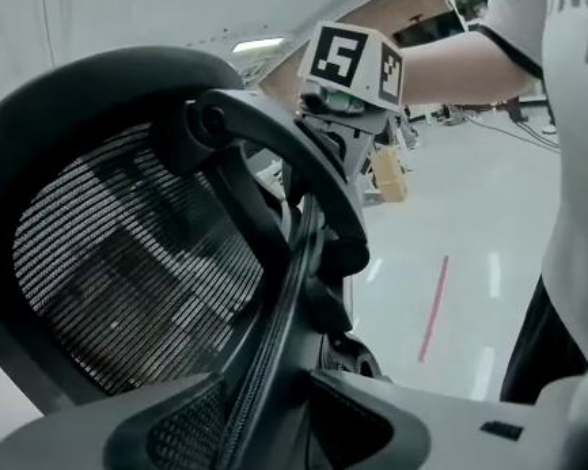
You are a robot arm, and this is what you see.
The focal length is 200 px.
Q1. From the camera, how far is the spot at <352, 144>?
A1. The spot at <352, 144> sits about 8.8 in away.

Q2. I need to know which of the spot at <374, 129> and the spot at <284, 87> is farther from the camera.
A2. Probably the spot at <284, 87>.

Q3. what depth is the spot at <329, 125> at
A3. Approximately 9.1 in.

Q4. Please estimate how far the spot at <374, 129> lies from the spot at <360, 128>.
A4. Around 0.6 in, point to point.

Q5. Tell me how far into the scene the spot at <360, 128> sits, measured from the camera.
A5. It's roughly 8.6 in from the lens.

